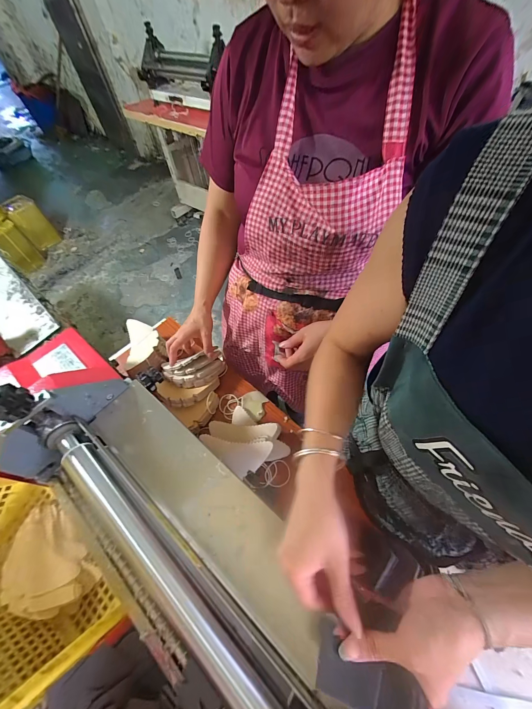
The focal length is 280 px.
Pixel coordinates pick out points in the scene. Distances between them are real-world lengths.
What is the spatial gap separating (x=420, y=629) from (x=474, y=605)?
51 mm

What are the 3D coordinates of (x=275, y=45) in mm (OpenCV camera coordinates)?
(14, -435, 400)

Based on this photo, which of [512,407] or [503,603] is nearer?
[512,407]

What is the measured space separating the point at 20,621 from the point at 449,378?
725 mm

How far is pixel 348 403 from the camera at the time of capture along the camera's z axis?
343 millimetres

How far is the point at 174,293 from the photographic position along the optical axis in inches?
82.67

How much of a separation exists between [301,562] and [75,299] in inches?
98.52

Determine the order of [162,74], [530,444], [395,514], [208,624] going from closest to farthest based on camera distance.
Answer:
[530,444] → [208,624] → [395,514] → [162,74]

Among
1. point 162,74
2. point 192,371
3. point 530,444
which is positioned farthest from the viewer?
point 162,74

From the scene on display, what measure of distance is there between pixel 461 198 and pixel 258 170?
35.3cm

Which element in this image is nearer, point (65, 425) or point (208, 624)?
point (208, 624)

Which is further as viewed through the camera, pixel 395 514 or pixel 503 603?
pixel 395 514

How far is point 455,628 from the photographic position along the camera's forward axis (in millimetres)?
237

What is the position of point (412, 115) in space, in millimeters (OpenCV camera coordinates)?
(182, -296, 353)

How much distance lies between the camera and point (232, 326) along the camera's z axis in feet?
2.237

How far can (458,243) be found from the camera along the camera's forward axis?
0.584 feet

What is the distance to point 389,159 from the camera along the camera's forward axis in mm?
372

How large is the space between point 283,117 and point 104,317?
2.055 m

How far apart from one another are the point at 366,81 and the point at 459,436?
0.437 meters

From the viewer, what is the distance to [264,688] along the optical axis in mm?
281

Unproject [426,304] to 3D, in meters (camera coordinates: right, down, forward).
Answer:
(0.117, -0.036, 0.207)

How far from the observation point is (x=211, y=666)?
0.293m

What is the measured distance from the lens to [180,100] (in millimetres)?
1778
